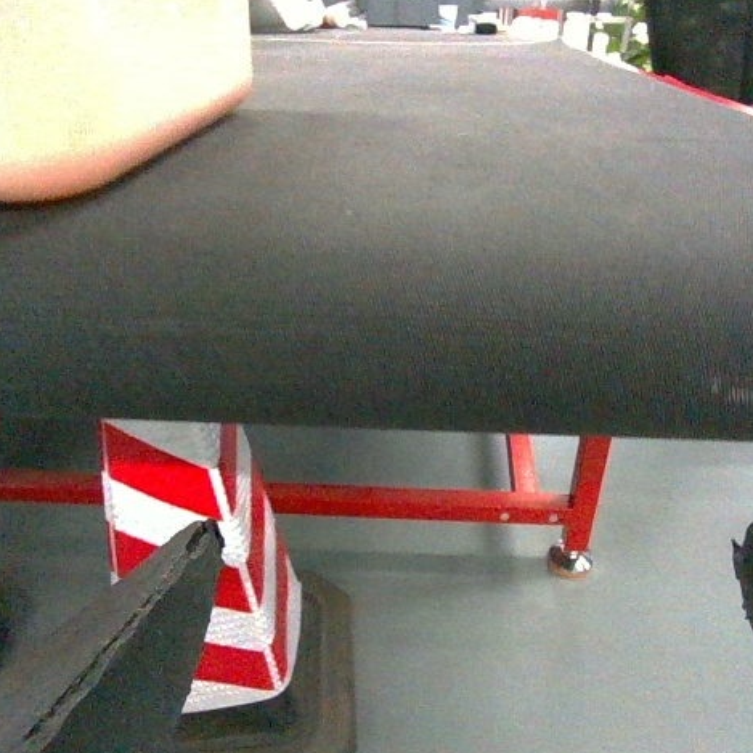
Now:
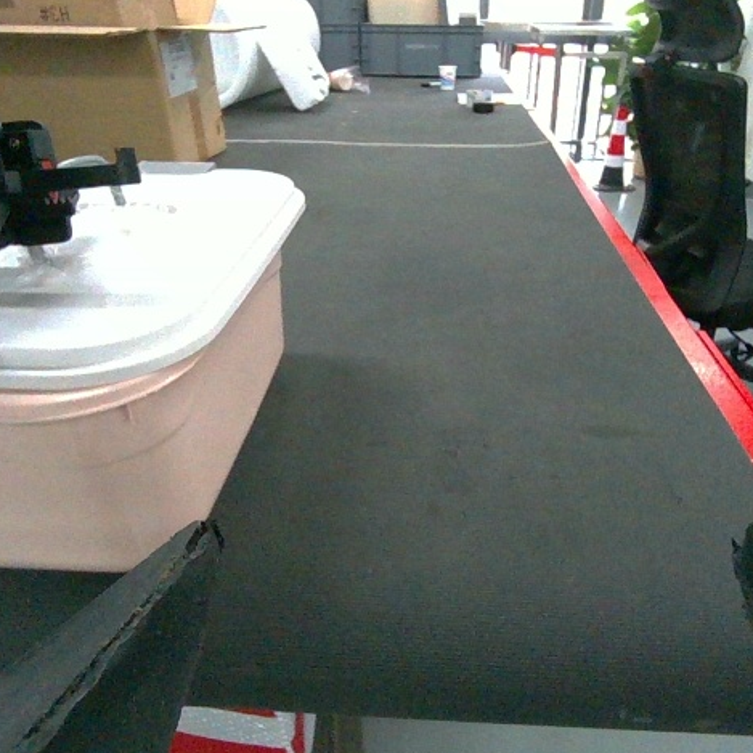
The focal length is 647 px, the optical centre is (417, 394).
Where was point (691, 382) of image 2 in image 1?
out of view
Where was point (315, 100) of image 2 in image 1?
[309, 24]
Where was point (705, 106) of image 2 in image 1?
out of view
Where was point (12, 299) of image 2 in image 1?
out of view
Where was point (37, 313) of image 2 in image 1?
out of view
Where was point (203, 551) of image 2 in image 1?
on the gripper
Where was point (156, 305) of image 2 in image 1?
out of view
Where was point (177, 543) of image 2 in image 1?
on the gripper
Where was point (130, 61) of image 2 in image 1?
out of view
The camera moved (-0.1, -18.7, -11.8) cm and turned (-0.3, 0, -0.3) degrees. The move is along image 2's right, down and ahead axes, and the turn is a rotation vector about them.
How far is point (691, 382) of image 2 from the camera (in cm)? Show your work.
Match in image 1: out of view, so can't triangulate
Depth by eye: about 58.3 cm
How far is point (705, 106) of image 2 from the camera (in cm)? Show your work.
Match in image 1: out of view, so can't triangulate
Depth by eye: about 141.8 cm
